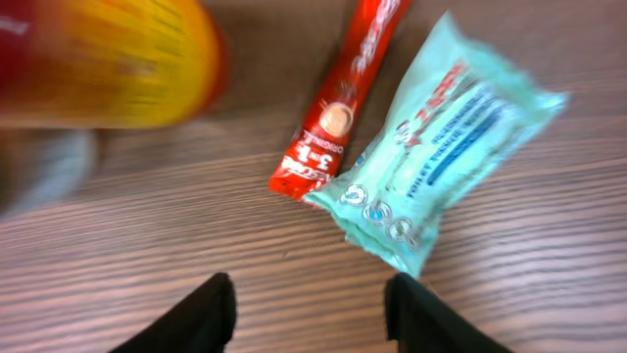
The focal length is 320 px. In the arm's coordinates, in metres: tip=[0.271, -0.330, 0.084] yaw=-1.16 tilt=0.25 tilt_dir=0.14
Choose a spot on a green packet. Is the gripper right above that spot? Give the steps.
Green packet: pixel (471, 109)
Spot straight below the gripper: (301, 200)
Error right in the image ≈ 0.078 m
Error up in the image ≈ 0.053 m
Image right, in the arm's axes = (cos(yaw), sin(yaw)) = (cos(-1.16), sin(-1.16)) = (0.399, -0.917)
Image up, in the arm's axes = (-sin(yaw), cos(yaw)) = (0.917, 0.399)
Move = error right × image right + error up × image up = 0.078 × (0.399, -0.917) + 0.053 × (0.917, 0.399) = (0.080, -0.050) m
Target = tip + move = (0.271, -0.330) + (0.080, -0.050) = (0.351, -0.380) m
Length of the move = √(0.080² + (-0.050)²) = 0.094 m
Lined up (within 0.02 m)? 0.094 ≥ 0.02, so no
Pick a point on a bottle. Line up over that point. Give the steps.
Bottle: pixel (112, 63)
Spot straight below the gripper: (301, 200)
Error right in the image ≈ -0.049 m
Error up in the image ≈ 0.064 m
Image right, in the arm's axes = (cos(yaw), sin(yaw)) = (cos(-1.16), sin(-1.16)) = (0.399, -0.917)
Image up, in the arm's axes = (-sin(yaw), cos(yaw)) = (0.917, 0.399)
Move = error right × image right + error up × image up = -0.049 × (0.399, -0.917) + 0.064 × (0.917, 0.399) = (0.039, 0.070) m
Target = tip + move = (0.271, -0.330) + (0.039, 0.070) = (0.310, -0.260) m
Length of the move = √(0.039² + 0.070²) = 0.080 m
Lined up before the move (within 0.02 m)? 0.080 ≥ 0.02, so no
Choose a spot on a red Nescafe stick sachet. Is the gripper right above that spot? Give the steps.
Red Nescafe stick sachet: pixel (312, 158)
Spot straight below the gripper: (301, 200)
Error right in the image ≈ 0.005 m
Error up in the image ≈ 0.027 m
Image right, in the arm's axes = (cos(yaw), sin(yaw)) = (cos(-1.16), sin(-1.16)) = (0.399, -0.917)
Image up, in the arm's axes = (-sin(yaw), cos(yaw)) = (0.917, 0.399)
Move = error right × image right + error up × image up = 0.005 × (0.399, -0.917) + 0.027 × (0.917, 0.399) = (0.027, 0.006) m
Target = tip + move = (0.271, -0.330) + (0.027, 0.006) = (0.298, -0.324) m
Length of the move = √(0.027² + 0.006²) = 0.028 m
Lined up (within 0.02 m)? 0.028 ≥ 0.02, so no
